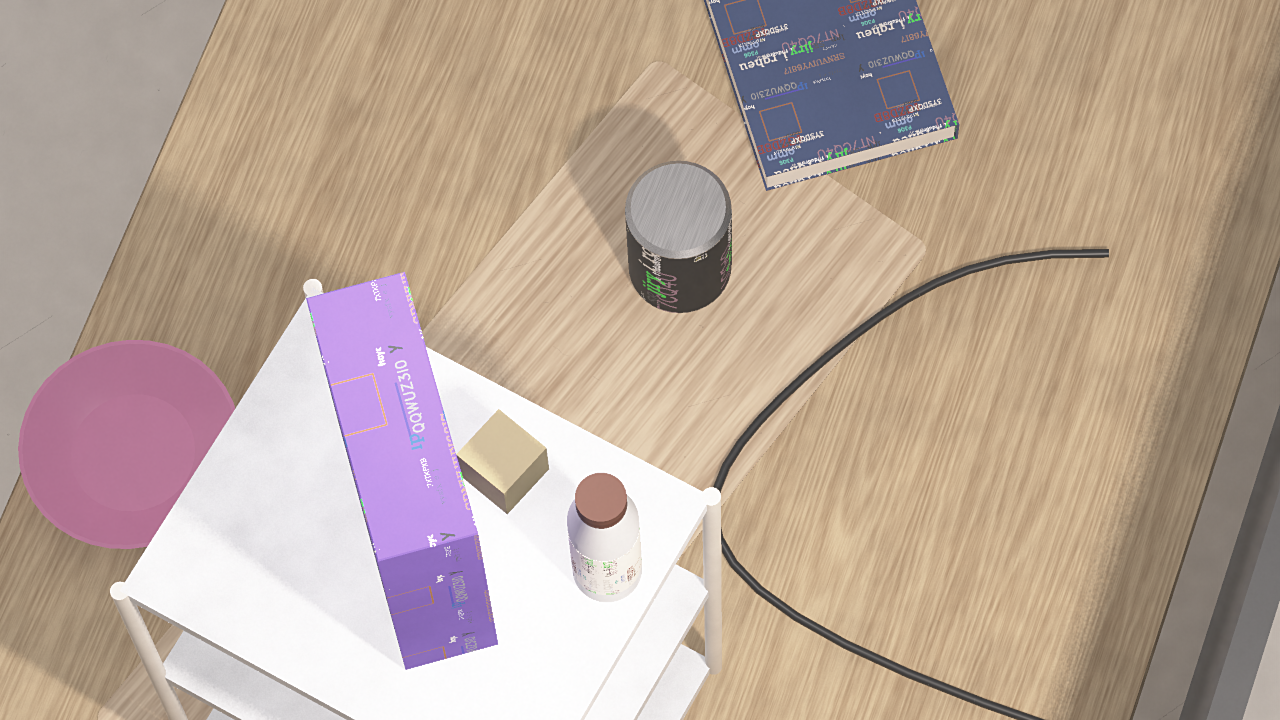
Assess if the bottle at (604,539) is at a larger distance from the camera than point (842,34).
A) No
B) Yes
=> A) No
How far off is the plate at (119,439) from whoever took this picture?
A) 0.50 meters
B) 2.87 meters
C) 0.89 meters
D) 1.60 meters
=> B) 2.87 meters
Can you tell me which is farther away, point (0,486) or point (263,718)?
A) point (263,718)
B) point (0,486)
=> B) point (0,486)
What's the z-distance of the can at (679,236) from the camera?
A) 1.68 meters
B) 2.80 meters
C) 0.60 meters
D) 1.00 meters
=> B) 2.80 meters
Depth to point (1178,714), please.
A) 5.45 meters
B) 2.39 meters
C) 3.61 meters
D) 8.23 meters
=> C) 3.61 meters
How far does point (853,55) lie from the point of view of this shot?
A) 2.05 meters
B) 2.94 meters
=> B) 2.94 meters
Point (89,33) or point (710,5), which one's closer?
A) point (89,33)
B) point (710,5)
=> B) point (710,5)
